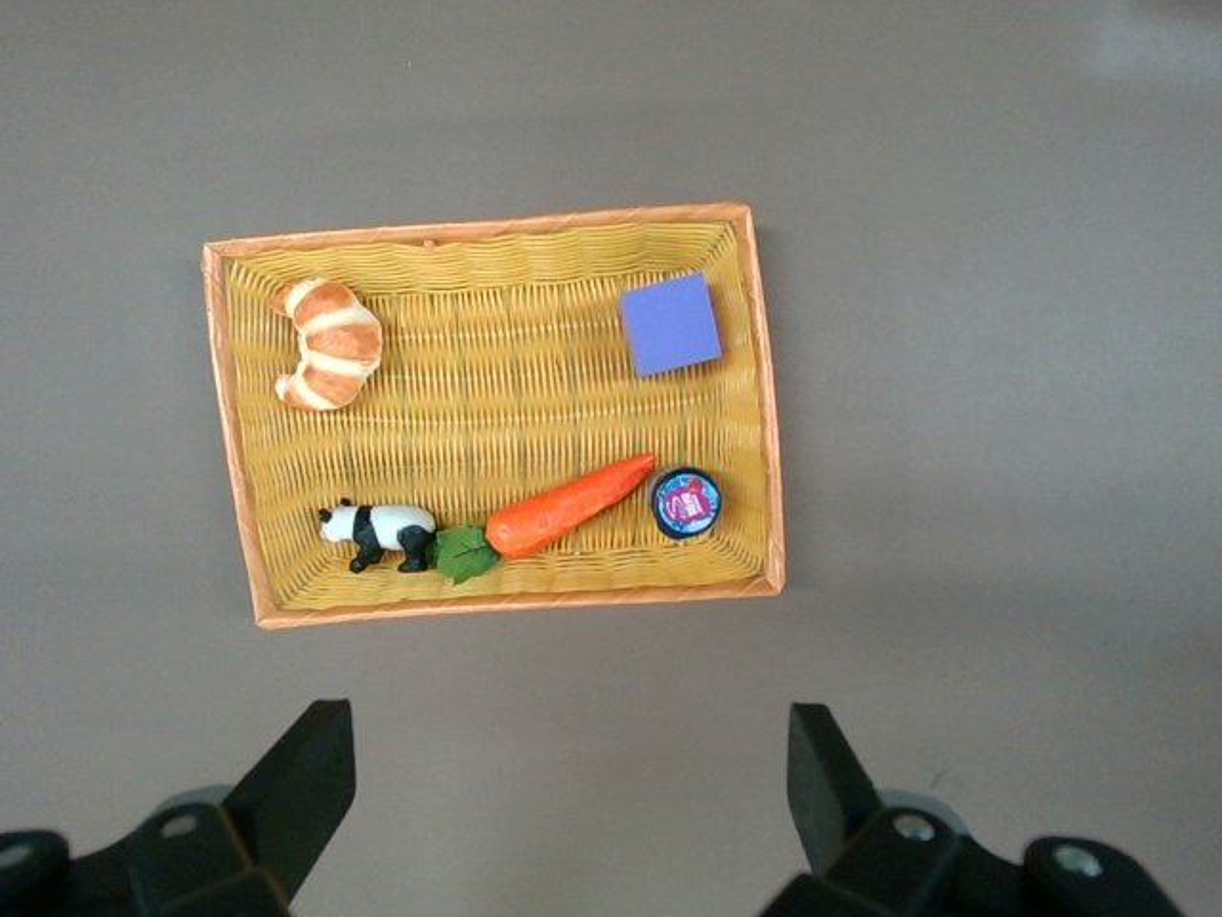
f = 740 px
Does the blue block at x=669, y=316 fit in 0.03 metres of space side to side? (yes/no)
no

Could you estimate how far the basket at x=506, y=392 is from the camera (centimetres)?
58.8

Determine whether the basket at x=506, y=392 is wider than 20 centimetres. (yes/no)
yes

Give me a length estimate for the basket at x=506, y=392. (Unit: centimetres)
39.5

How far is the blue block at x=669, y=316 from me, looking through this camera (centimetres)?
52.2

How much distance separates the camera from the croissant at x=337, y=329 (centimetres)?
53.7

